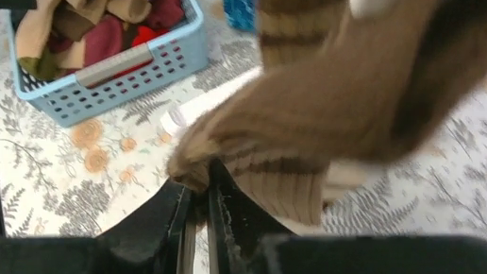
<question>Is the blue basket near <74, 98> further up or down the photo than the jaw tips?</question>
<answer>up</answer>
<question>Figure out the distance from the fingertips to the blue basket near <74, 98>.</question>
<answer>0.328 metres</answer>
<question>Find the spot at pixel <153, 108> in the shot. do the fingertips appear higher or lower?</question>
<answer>lower</answer>
